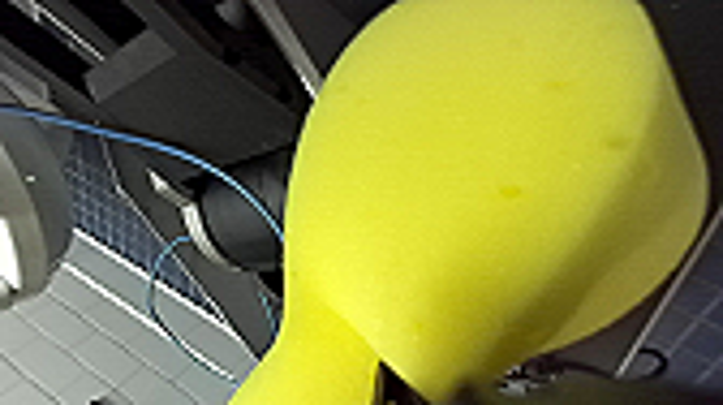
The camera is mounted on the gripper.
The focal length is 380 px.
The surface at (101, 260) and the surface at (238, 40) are 1122 mm apart.
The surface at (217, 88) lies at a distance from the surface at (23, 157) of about 433 mm.
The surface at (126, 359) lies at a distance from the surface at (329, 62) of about 926 mm.
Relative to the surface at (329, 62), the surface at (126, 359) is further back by 648 mm.
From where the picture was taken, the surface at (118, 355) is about 861 mm away.
